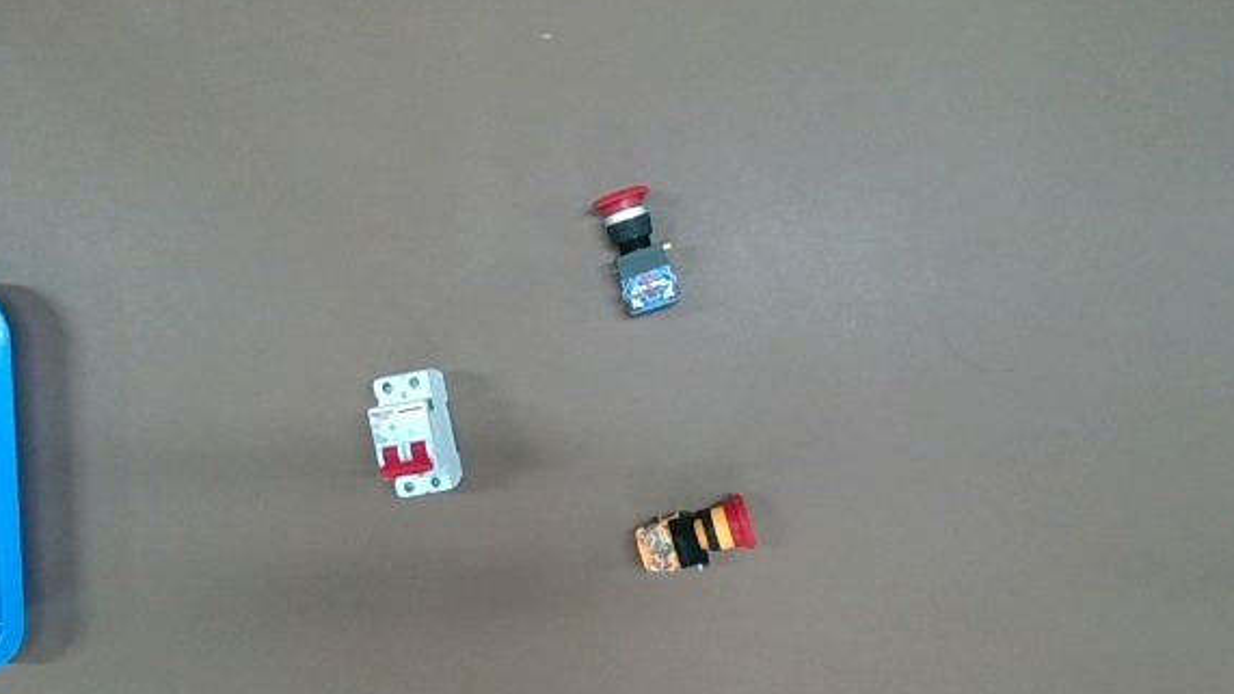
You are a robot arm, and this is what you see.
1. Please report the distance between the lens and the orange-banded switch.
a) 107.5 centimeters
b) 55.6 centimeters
b)
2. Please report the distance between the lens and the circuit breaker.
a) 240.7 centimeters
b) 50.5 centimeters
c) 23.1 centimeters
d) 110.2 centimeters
b)
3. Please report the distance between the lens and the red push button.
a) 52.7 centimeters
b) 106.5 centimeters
a)
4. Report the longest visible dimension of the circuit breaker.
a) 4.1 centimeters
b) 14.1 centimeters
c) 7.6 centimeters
c)
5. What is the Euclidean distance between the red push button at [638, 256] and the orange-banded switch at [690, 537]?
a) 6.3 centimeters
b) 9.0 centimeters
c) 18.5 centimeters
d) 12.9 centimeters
c)
